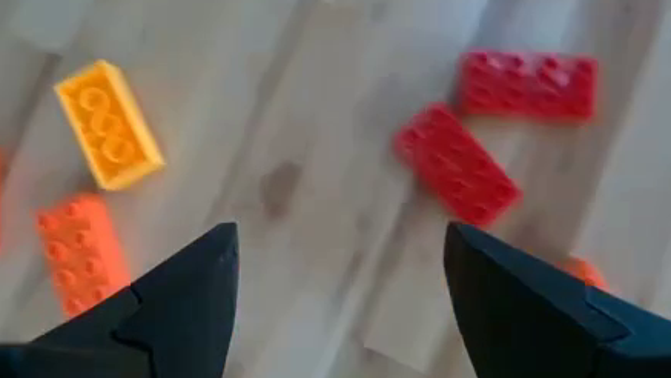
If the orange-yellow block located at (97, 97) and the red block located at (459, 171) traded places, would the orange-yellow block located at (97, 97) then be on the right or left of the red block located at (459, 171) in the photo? right
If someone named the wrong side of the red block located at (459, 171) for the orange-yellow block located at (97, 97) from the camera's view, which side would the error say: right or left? right
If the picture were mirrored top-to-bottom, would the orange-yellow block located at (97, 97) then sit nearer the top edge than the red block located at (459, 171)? no
